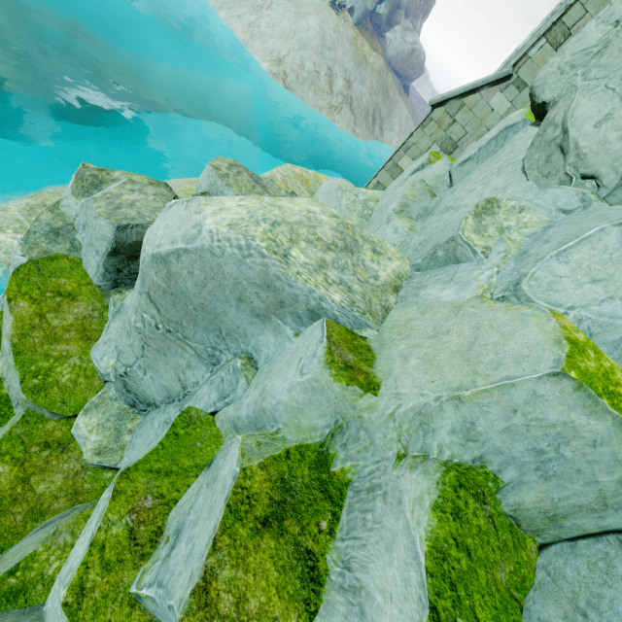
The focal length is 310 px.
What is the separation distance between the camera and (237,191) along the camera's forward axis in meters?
8.99

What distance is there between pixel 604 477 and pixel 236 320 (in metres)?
3.31

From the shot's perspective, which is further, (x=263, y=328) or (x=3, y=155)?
(x=3, y=155)

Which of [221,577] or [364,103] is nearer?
[221,577]

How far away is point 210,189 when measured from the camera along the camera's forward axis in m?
9.06

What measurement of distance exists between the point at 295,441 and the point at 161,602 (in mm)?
1449

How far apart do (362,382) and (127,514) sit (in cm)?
243

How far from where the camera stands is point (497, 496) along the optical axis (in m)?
2.25

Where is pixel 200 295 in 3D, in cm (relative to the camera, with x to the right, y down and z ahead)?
(-124, -17, 351)

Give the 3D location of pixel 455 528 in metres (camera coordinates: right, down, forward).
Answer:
(0.91, 1.37, 1.96)

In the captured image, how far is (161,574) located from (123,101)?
97.8ft

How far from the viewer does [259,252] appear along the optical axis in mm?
3088

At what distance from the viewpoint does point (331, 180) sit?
12.2 meters

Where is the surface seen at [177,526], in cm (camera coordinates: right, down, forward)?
(-118, 190, 275)

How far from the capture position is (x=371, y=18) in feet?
115

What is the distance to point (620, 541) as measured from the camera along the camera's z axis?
6.67ft

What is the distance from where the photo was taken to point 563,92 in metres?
4.25

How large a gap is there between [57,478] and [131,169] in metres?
13.9

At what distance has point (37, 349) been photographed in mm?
5668

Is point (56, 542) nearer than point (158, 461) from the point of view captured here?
No

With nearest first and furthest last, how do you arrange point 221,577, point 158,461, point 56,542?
1. point 221,577
2. point 158,461
3. point 56,542

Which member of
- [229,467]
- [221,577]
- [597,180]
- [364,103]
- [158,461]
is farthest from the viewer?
[364,103]

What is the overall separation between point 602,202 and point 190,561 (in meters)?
5.08
